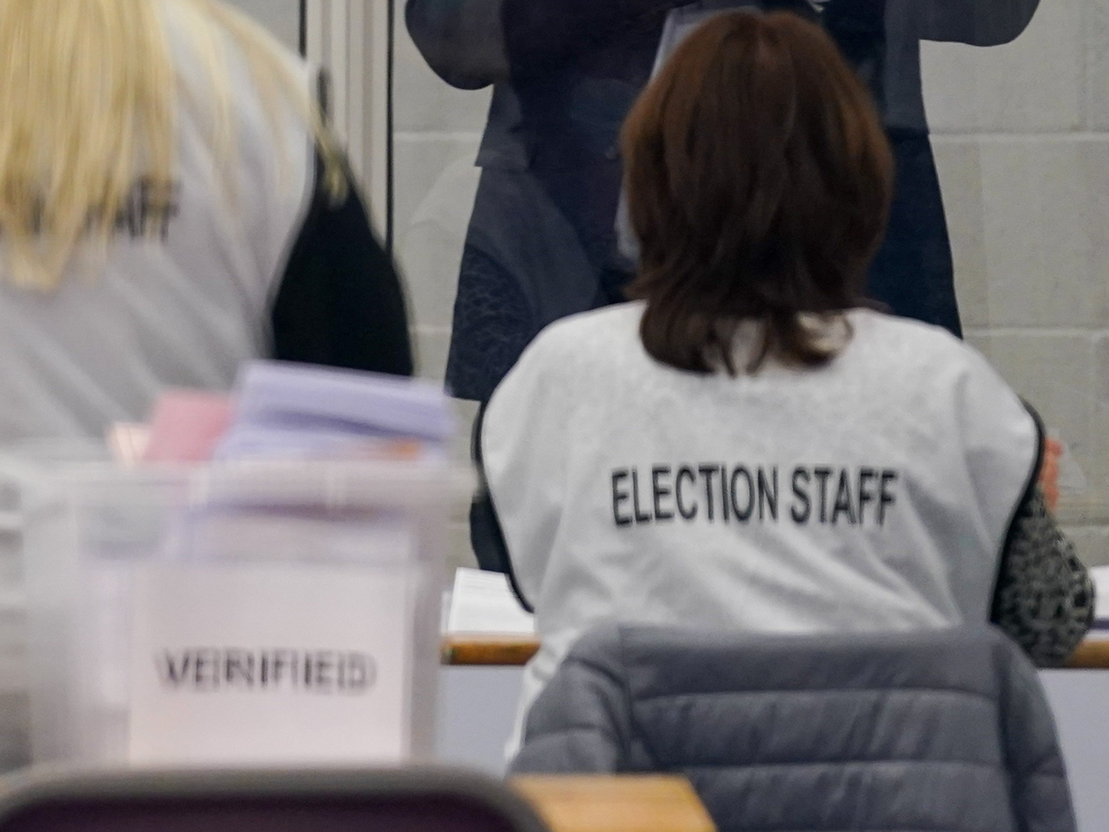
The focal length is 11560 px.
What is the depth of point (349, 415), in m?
11.24
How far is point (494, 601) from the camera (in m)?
13.31
